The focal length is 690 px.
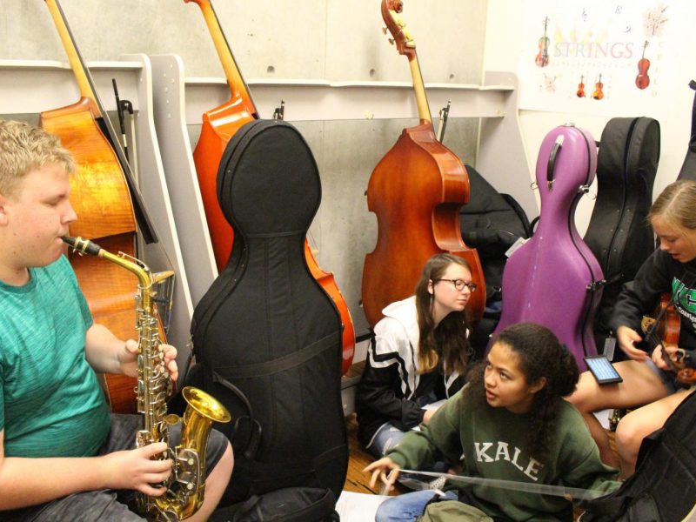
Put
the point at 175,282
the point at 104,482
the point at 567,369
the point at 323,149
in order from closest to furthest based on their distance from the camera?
the point at 104,482, the point at 567,369, the point at 175,282, the point at 323,149

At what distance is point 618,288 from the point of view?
8.77 ft

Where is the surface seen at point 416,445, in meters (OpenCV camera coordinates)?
(0.17, 0.46, 1.72)

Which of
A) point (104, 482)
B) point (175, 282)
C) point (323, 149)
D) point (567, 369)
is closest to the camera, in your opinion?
point (104, 482)

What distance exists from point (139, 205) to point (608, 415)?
191cm

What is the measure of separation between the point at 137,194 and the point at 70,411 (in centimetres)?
70

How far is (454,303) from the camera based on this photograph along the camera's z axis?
2222 mm

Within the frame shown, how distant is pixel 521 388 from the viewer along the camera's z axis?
5.48ft

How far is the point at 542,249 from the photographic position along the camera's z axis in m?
2.48

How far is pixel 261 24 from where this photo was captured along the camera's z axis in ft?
8.58

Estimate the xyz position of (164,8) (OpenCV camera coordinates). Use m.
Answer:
(-0.62, -0.86, 2.36)

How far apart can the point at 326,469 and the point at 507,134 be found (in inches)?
81.2

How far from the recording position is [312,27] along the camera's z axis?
277cm

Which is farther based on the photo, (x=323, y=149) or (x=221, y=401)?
(x=323, y=149)

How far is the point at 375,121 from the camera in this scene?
3078 mm

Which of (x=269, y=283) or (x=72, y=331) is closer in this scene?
(x=72, y=331)

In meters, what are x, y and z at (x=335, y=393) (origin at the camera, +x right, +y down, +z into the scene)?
(-0.03, 0.36, 1.88)

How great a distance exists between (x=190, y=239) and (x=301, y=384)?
67cm

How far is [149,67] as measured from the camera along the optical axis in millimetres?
2073

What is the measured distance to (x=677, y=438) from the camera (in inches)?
52.3

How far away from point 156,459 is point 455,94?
2.21m

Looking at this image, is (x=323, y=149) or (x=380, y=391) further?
(x=323, y=149)

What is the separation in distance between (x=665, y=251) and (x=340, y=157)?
138cm
